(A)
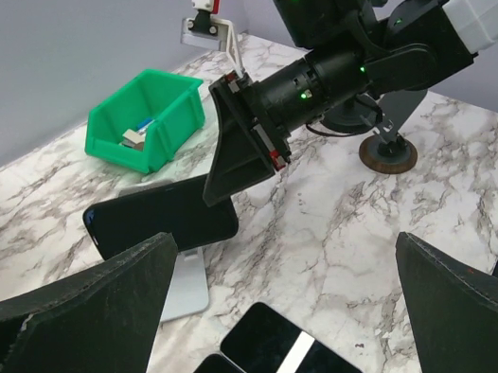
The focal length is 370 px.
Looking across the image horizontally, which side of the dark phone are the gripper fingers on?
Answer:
right
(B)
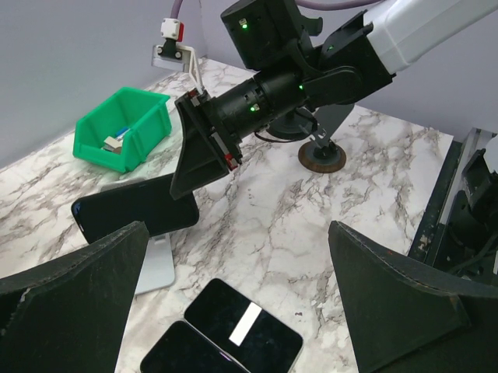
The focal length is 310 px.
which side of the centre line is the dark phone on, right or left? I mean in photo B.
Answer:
left
